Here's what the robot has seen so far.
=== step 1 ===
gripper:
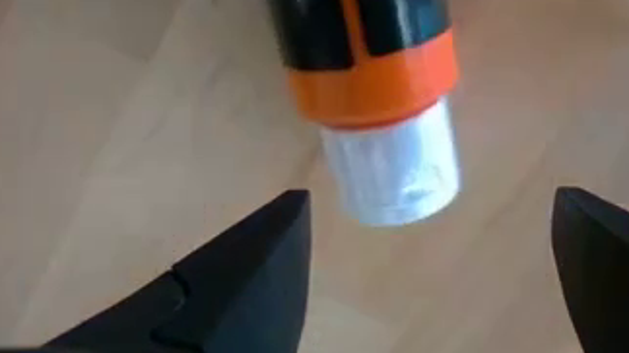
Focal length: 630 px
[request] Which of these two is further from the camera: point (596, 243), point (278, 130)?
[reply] point (278, 130)
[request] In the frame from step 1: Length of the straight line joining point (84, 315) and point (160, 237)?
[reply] ~3.2 centimeters
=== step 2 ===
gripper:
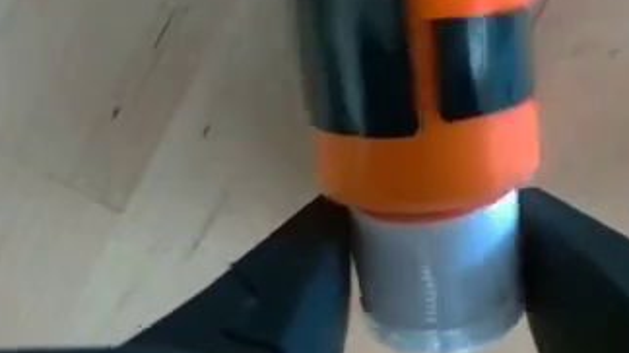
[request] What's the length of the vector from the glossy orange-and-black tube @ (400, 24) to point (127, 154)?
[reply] ~5.9 centimeters
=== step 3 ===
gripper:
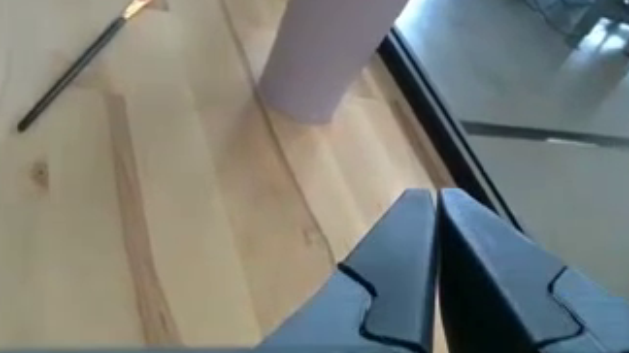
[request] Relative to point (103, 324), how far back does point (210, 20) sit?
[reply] ~19.6 centimeters
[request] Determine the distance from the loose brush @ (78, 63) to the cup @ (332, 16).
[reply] ~15.8 centimeters
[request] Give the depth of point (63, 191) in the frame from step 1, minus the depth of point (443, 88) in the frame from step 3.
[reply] -220.8 centimeters
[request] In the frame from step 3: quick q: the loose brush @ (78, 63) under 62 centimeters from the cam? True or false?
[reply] true
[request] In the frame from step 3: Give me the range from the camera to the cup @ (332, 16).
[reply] ~38.6 centimeters
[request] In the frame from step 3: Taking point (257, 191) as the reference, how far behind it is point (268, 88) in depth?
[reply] ~6.2 centimeters
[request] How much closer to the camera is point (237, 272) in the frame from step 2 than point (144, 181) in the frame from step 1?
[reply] 7.9 centimeters
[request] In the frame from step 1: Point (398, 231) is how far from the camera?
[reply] ~15.9 centimeters
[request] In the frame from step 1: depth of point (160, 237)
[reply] ~16.3 centimeters
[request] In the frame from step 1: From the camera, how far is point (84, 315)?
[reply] ~17.5 centimeters
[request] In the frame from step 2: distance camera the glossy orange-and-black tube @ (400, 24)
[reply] ~7.9 centimeters
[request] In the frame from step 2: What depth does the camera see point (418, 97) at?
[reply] ~8.1 centimeters
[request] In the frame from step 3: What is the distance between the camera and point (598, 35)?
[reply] ~349.4 centimeters
